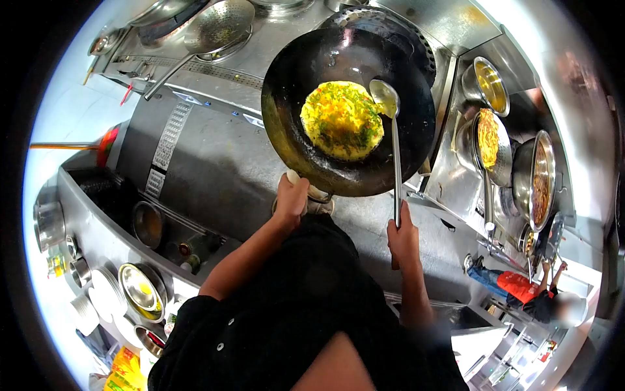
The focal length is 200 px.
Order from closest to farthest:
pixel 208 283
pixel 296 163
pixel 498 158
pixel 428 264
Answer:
pixel 208 283, pixel 296 163, pixel 498 158, pixel 428 264

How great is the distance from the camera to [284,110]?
47.6cm

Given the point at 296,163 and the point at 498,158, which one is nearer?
the point at 296,163

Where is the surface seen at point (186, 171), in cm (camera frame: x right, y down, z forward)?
(-107.7, -28.2, 123.7)

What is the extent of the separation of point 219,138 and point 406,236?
138.7 centimetres

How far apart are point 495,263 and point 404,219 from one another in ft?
8.542

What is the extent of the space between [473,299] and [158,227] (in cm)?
361.7

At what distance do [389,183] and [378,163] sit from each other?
0.091m

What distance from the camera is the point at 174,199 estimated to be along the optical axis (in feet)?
4.078

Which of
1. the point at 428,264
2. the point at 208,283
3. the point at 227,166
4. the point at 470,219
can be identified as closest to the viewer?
the point at 208,283

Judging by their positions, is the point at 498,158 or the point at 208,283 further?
the point at 498,158

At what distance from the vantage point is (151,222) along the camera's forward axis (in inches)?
36.65

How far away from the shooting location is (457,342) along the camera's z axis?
0.882 meters

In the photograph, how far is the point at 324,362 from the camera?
0.177 metres

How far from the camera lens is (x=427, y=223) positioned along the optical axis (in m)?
1.632

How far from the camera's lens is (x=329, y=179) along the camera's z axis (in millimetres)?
496

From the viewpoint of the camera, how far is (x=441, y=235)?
1.741m

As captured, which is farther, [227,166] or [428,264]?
[428,264]

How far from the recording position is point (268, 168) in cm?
132.6

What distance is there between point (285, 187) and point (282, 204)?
38mm

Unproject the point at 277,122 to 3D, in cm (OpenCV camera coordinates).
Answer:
(-12.3, -21.0, 45.1)

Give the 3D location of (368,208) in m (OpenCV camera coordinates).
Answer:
(0.312, 0.003, 1.518)

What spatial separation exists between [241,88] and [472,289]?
3335 millimetres
